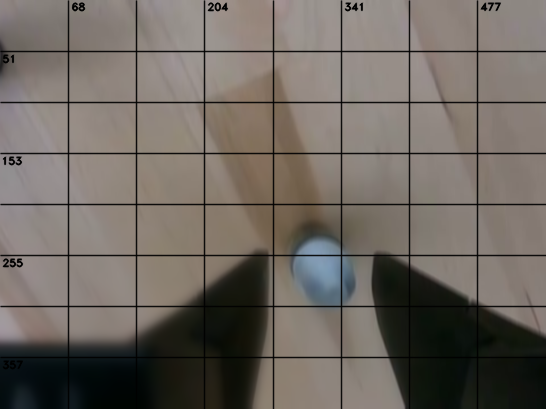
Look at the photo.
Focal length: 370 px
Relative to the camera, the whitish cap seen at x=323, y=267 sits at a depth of 9.5 centimeters.
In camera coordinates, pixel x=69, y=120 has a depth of 12.6 centimeters.
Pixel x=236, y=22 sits 12.3 centimeters from the camera.
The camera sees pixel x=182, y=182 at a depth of 12.9 centimeters.
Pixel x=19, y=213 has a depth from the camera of 12.9 centimeters.
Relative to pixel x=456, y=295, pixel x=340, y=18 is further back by 4.8 centimeters.
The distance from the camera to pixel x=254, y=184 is 12.9 centimeters.
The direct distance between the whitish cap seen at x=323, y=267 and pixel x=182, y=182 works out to 6.0 centimeters.
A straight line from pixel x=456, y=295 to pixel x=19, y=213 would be 13.7 centimeters long.
